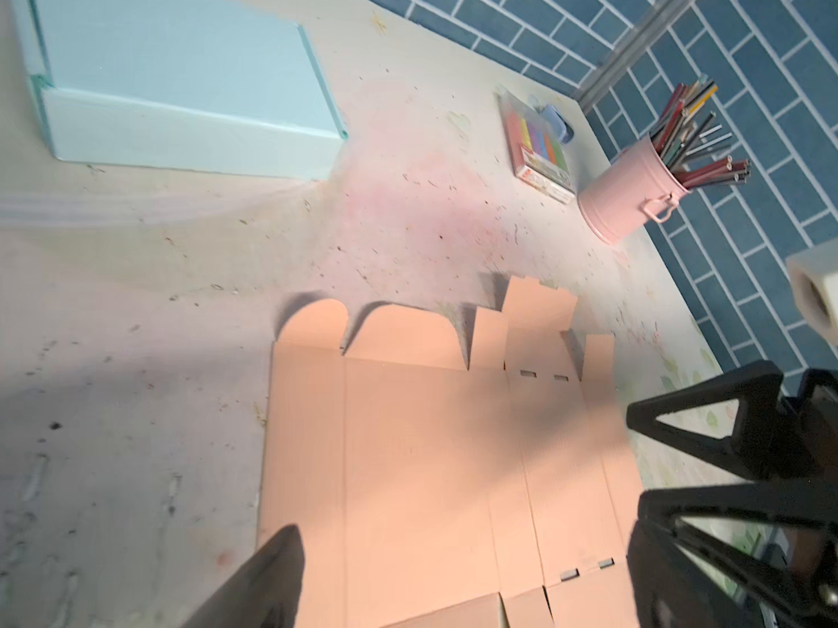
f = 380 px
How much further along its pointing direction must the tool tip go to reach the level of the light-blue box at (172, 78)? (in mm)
Something like 185mm.
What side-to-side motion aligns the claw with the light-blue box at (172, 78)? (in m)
Best guess: 0.157m left.
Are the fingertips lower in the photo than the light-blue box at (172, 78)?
Yes.
